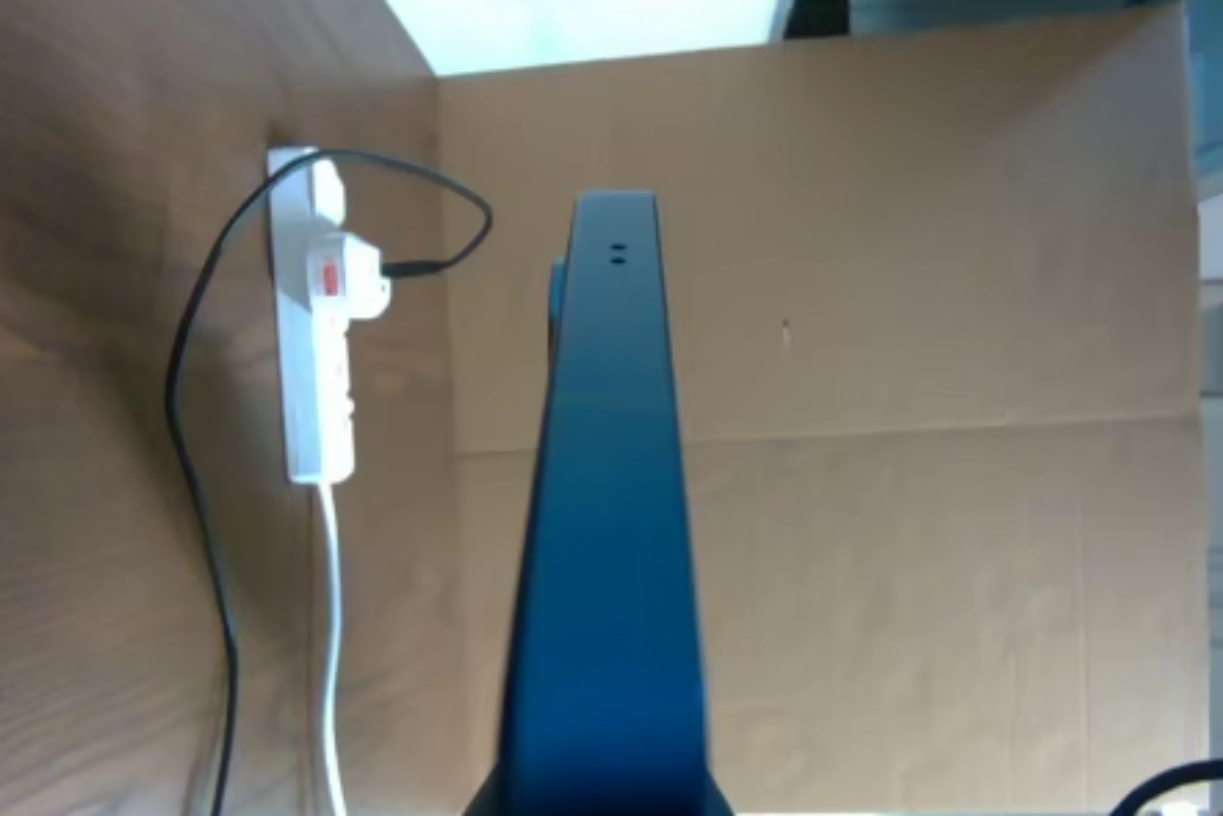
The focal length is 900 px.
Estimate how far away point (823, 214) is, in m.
0.90
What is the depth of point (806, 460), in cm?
92.0
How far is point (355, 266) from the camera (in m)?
0.54
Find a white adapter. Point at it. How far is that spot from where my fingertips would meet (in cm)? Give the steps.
Where the fingertips would meet: at (604, 781), depth: about 9.5 cm
White adapter: at (333, 286), depth: about 53.5 cm
Forward = object depth - fingertip depth = 53.5 - 9.5 = 44.0 cm
Right of the fingertips: about -16.6 cm
Down from the fingertips: about -13.9 cm
Distance = sqrt(forward^2 + right^2 + down^2) = sqrt(44.0^2 + (-16.6)^2 + (-13.9)^2) = 49.0 cm
